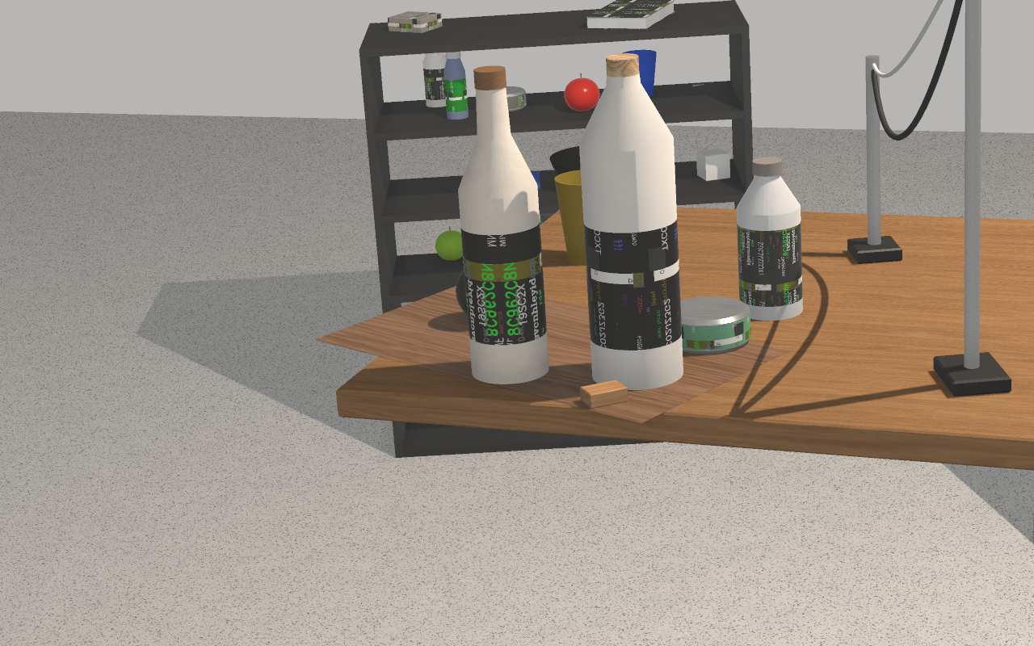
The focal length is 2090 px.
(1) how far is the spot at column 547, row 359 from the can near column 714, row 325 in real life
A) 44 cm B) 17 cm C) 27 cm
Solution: B
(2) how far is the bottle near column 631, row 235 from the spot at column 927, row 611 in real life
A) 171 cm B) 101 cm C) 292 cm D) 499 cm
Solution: A
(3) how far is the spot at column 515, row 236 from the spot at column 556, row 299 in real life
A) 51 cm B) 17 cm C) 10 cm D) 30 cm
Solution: D
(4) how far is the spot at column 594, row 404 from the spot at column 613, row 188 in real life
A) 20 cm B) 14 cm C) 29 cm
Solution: A
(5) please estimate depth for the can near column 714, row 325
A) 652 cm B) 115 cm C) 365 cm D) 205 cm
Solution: D
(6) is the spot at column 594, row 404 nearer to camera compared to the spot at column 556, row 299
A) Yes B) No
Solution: A
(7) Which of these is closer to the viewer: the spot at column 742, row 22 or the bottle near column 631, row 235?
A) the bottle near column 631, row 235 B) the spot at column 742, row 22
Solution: A
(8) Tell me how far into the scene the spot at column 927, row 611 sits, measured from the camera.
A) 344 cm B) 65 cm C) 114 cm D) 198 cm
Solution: A
